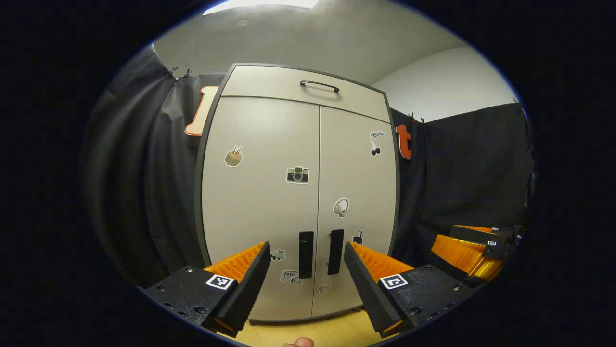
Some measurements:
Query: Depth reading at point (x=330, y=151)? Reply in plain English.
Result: Roughly 0.353 metres.
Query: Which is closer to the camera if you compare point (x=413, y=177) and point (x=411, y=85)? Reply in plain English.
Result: Going with point (x=413, y=177).
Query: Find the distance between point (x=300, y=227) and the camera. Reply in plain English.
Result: I'd estimate 0.311 metres.
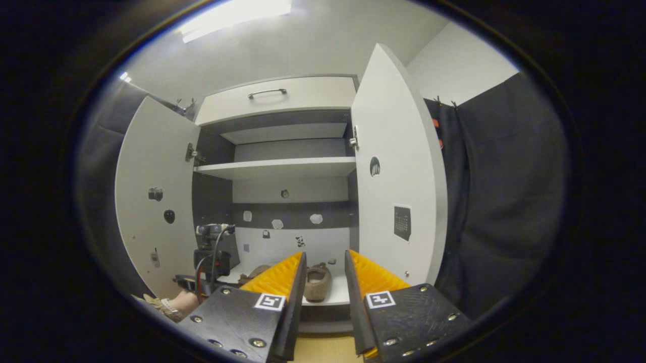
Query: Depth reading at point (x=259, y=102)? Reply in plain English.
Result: Roughly 0.366 metres.
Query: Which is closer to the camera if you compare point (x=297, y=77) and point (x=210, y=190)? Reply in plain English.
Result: Going with point (x=297, y=77).
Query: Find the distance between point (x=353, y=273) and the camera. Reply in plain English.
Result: I'd estimate 0.100 metres.
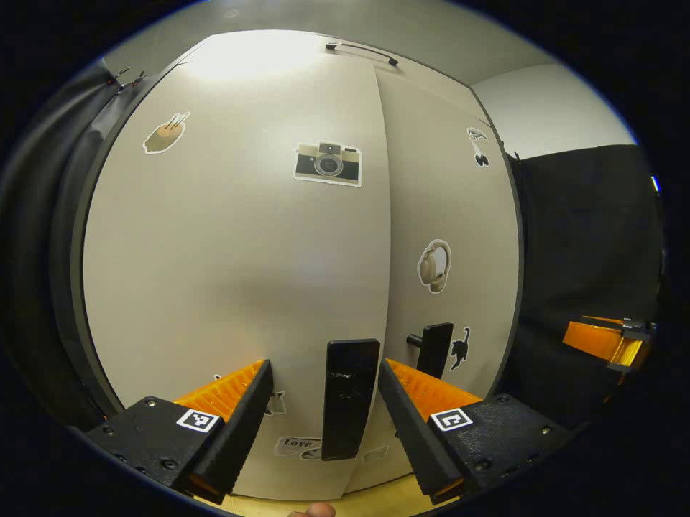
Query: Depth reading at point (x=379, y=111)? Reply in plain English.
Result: Roughly 0.176 metres.
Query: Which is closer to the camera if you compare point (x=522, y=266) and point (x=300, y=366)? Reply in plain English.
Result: Going with point (x=300, y=366).
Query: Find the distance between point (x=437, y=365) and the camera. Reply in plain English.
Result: I'd estimate 0.152 metres.
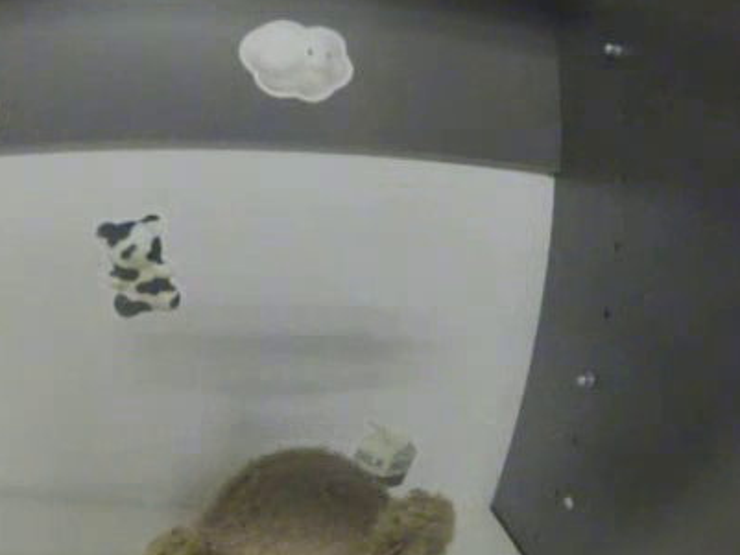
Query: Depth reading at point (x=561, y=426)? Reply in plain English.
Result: Roughly 0.269 metres.
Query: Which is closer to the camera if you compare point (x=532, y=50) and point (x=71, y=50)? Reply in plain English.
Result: Going with point (x=71, y=50).
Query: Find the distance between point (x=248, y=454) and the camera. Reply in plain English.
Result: I'd estimate 0.280 metres.
